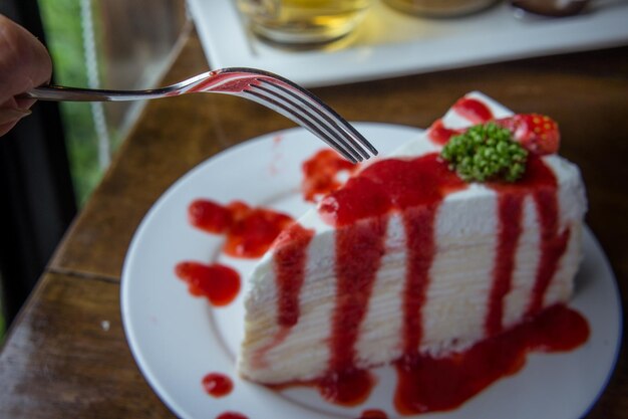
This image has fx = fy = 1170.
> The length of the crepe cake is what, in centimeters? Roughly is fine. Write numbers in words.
fifteen centimetres
